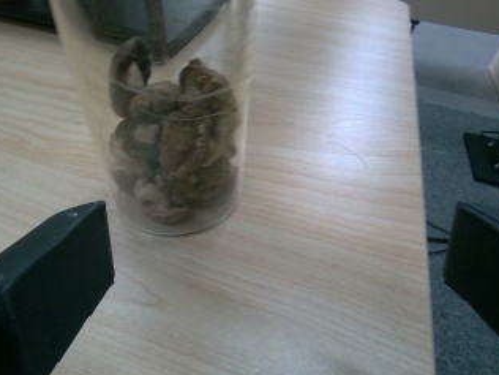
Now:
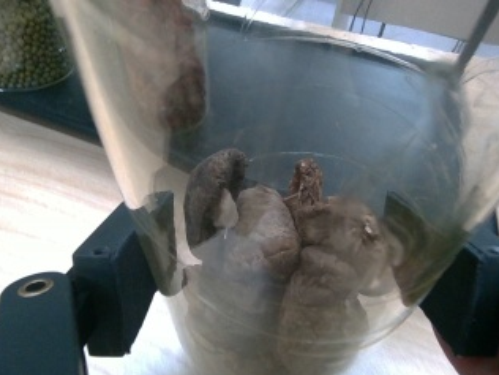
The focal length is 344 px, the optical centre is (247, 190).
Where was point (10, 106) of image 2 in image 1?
out of view
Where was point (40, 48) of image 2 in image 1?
out of view
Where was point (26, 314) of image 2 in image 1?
on the gripper
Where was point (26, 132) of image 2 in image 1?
out of view
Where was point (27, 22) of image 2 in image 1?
out of view
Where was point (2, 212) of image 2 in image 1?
out of view
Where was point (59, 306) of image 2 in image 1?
on the gripper
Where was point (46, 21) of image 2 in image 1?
out of view
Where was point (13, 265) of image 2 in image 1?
out of view
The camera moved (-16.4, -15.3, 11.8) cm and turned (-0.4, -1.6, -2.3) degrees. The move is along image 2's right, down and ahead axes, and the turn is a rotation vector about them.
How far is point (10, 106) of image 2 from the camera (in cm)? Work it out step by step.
In image 1: out of view, so can't triangulate
Depth ≈ 21.5 cm
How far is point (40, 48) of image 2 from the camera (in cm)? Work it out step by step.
In image 1: out of view, so can't triangulate
Depth ≈ 21.4 cm
